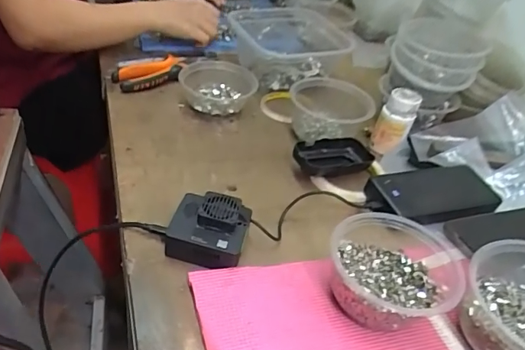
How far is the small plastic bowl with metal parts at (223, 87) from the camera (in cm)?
68.3
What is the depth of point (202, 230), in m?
0.450
